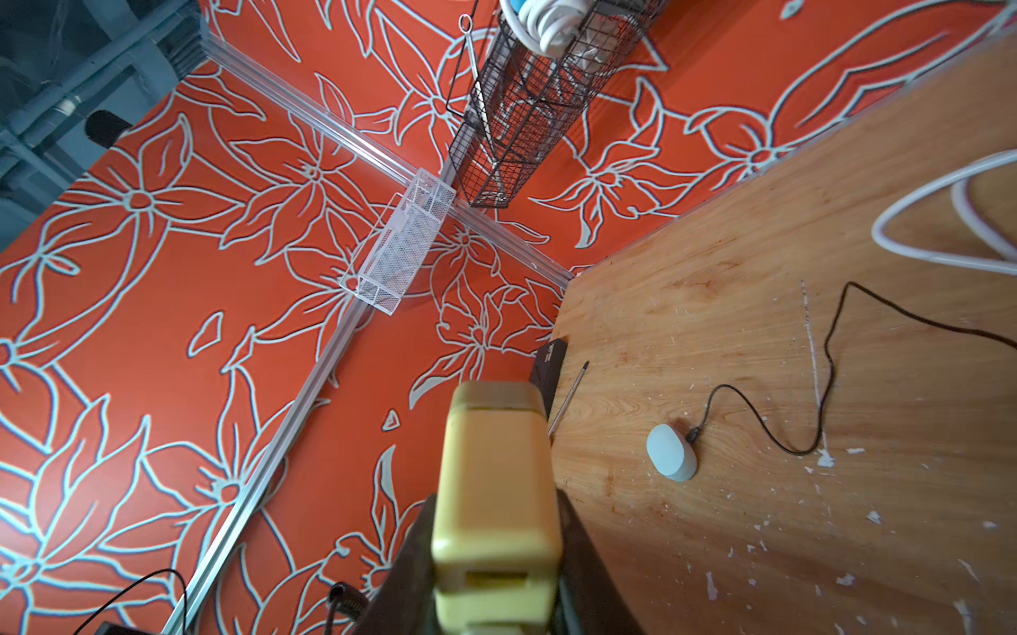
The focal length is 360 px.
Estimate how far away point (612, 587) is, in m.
0.066
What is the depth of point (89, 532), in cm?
54.2
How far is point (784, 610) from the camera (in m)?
0.262
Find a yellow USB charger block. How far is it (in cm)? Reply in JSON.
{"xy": [496, 543], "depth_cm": 6.8}
